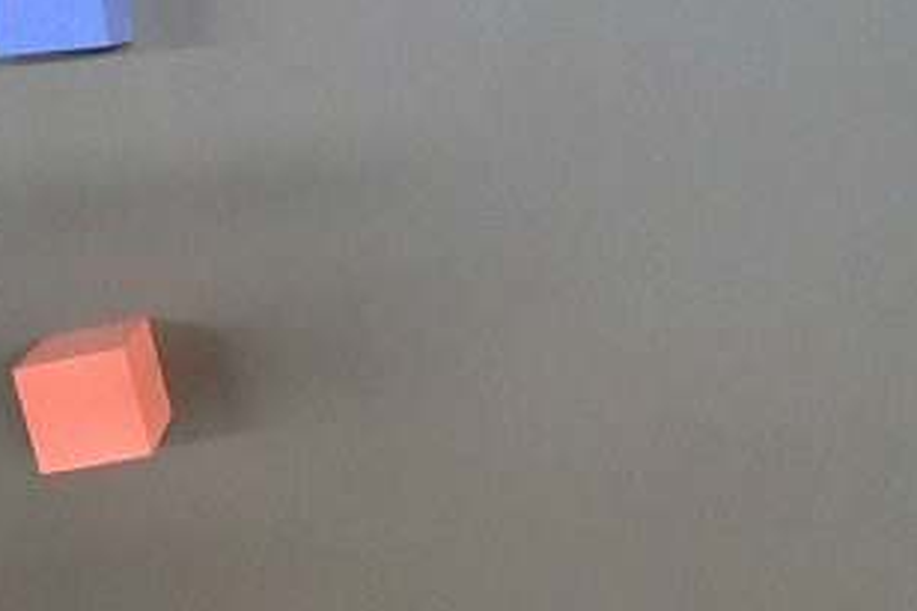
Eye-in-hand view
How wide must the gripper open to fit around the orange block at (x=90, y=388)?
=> Maybe 0.075m.
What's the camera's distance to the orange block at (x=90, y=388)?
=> Approximately 0.600m.
